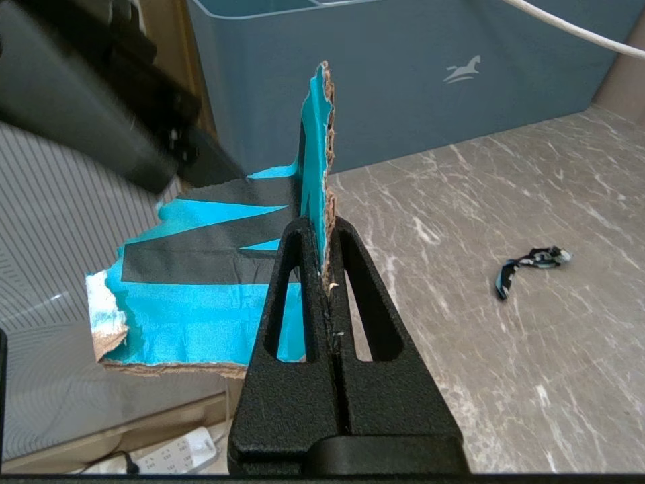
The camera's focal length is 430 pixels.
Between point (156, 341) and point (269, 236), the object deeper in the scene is point (269, 236).
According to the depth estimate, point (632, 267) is 402 millimeters from the camera.
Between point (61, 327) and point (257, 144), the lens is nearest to point (257, 144).
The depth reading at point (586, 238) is 428 millimeters.
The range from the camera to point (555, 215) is 452 millimeters.
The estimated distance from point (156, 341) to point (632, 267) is 422 millimeters.
